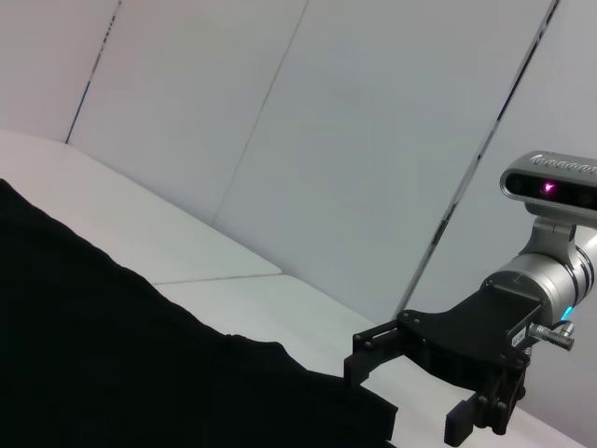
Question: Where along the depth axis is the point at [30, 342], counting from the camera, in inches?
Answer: 17.0in

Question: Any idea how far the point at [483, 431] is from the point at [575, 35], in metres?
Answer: 0.579m

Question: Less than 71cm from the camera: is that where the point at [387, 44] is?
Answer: no

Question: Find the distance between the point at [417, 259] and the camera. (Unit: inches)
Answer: 36.3in

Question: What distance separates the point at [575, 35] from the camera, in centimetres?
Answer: 84.1cm

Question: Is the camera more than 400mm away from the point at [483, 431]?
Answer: yes

